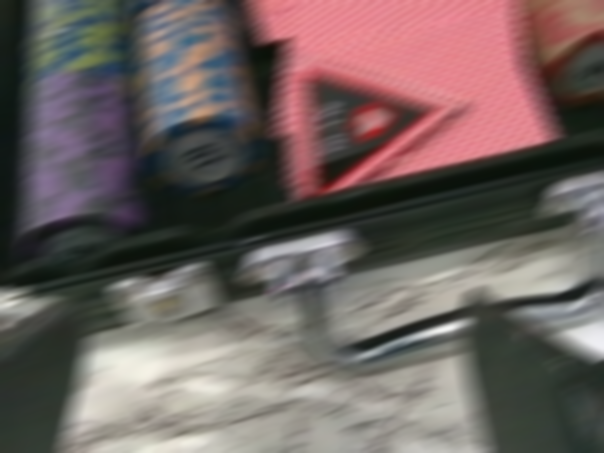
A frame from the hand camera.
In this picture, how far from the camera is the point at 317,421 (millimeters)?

207

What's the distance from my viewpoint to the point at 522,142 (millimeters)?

227

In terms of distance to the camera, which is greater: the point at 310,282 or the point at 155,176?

point at 155,176

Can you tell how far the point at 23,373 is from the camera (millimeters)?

116

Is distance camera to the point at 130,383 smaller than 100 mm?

no

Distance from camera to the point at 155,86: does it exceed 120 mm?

yes

